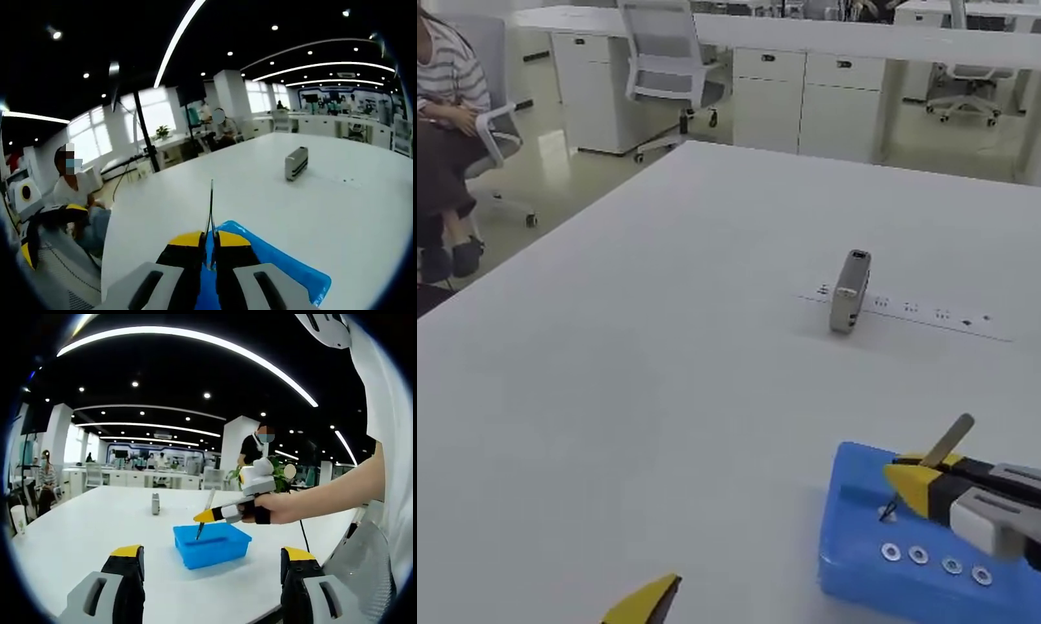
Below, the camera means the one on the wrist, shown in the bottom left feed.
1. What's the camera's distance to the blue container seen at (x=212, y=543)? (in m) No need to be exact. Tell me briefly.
Around 0.4 metres.
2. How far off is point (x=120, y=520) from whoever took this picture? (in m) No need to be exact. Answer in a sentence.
It's roughly 0.4 metres from the lens.
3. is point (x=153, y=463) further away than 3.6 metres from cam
yes
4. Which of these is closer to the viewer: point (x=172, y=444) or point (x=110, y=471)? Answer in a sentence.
Pretty sure it's point (x=110, y=471).
